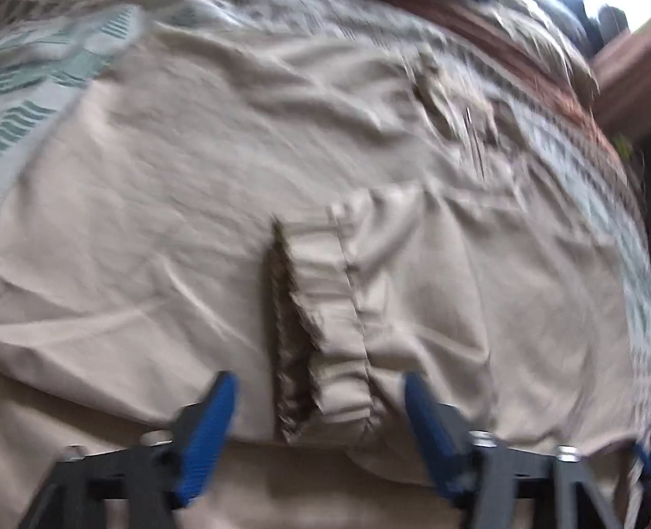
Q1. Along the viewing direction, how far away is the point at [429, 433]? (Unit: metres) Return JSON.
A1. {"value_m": 0.077}

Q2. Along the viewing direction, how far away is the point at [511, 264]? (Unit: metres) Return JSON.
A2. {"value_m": 0.219}

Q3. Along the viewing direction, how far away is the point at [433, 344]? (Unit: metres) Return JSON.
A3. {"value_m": 0.140}

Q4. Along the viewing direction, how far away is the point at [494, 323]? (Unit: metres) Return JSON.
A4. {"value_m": 0.188}

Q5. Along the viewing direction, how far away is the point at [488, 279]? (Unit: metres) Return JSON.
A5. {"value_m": 0.203}

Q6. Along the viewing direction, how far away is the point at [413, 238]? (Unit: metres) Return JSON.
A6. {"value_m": 0.180}

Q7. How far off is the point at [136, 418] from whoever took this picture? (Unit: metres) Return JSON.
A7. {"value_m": 0.100}

